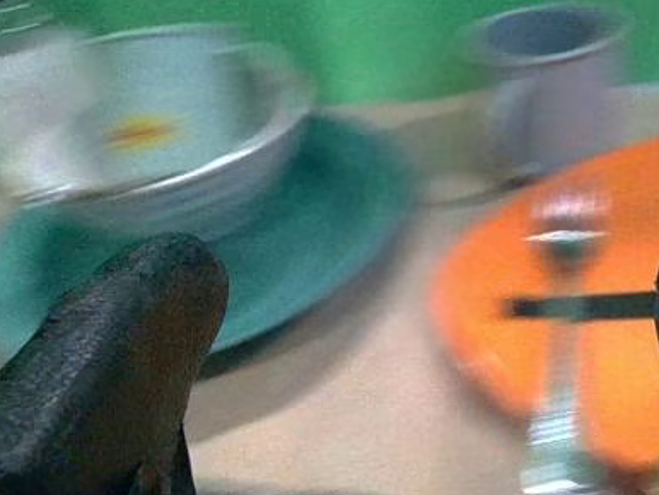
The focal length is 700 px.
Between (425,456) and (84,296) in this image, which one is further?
(425,456)

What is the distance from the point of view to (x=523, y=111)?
14.14 inches

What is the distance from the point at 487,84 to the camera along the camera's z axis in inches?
14.63

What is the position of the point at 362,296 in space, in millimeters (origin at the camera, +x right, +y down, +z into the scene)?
(17, 23, 340)

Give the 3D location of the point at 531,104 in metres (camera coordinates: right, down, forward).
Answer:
(0.106, -0.075, 0.356)

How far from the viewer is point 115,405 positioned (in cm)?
7.0

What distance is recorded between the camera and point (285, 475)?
0.275m

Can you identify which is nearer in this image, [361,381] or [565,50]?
[361,381]

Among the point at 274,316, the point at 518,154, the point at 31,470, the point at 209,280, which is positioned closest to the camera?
the point at 31,470

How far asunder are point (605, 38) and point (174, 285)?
13.73 inches

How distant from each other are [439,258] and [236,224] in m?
0.112

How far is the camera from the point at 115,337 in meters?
0.072

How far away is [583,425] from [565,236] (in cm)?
11.5

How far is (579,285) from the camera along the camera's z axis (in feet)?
1.003

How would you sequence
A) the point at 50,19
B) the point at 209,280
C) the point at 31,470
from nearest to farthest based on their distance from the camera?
the point at 31,470, the point at 209,280, the point at 50,19

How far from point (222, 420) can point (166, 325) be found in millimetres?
230

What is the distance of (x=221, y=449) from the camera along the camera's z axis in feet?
0.950

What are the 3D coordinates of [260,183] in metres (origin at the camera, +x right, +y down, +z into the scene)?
(-0.036, -0.034, 0.368)

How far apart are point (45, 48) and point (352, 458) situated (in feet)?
1.185

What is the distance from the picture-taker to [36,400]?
64mm

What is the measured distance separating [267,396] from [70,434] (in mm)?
247

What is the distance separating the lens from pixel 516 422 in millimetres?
261

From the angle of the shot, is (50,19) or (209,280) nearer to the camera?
(209,280)
